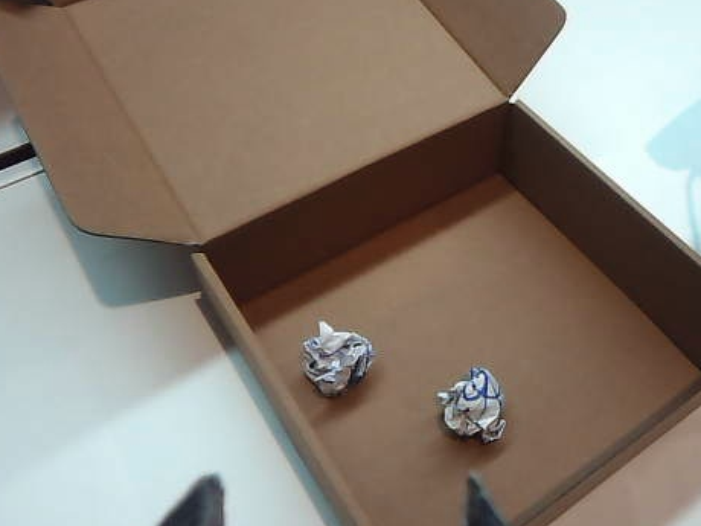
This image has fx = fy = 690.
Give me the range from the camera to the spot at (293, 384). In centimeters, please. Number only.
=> 36.1
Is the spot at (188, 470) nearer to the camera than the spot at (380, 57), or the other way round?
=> spot at (188, 470)
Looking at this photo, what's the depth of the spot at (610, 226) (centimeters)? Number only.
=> 36.8
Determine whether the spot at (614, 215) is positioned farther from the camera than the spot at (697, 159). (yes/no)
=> no
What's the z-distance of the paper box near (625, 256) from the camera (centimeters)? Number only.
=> 36.8
